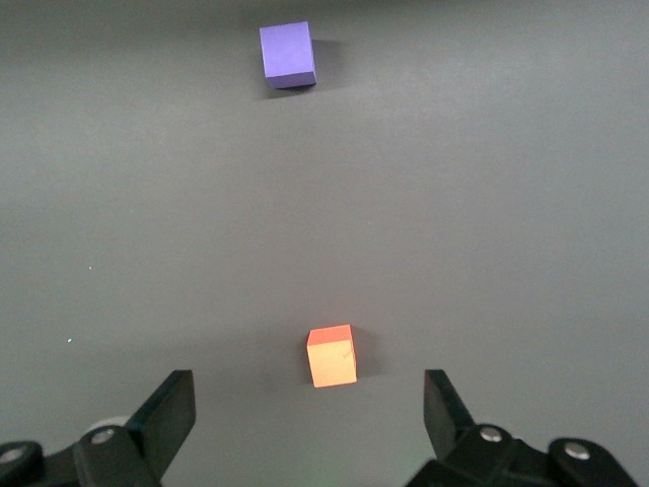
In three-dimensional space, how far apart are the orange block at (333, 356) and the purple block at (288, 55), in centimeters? 40.1
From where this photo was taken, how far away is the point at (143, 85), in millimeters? 558
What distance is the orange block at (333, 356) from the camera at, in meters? 0.546
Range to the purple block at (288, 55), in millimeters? 488
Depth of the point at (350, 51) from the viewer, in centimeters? 53.9
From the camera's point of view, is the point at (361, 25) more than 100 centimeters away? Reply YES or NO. NO.
